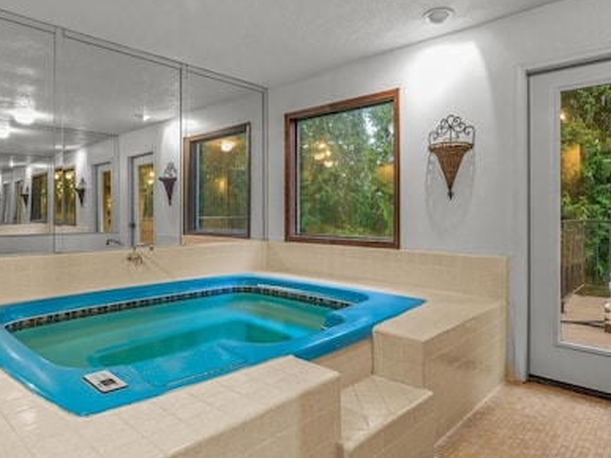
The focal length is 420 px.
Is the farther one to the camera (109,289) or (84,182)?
(84,182)

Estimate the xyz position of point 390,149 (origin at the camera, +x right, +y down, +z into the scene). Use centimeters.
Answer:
(70, -66, 358)

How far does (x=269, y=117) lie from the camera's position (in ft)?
14.7

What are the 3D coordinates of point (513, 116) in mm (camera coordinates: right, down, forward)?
(1368, -740, 2856)

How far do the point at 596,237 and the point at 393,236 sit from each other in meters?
1.36

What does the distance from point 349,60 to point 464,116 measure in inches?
46.1

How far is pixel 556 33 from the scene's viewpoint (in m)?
2.71

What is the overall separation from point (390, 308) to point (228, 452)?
1668 millimetres

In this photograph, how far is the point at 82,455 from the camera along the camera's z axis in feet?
3.26

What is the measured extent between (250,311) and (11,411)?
252cm

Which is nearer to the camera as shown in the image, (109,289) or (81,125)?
(109,289)

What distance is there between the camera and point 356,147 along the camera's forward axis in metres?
3.86

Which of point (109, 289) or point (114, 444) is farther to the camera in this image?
point (109, 289)

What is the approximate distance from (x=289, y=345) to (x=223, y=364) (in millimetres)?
318

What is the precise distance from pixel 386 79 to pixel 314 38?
0.69 meters

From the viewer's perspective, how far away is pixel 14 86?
3365 millimetres

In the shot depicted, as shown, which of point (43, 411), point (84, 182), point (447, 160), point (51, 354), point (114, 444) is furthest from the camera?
point (84, 182)

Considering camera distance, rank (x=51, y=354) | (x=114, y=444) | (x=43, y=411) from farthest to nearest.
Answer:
(x=51, y=354) > (x=43, y=411) > (x=114, y=444)

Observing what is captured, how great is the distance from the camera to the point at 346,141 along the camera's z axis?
3938mm

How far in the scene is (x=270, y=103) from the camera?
4467 millimetres

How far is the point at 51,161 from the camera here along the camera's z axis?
11.2 ft

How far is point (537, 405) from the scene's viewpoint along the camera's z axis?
98.6 inches

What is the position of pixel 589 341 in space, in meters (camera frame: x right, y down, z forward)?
(1.75, 0.70, 2.65)
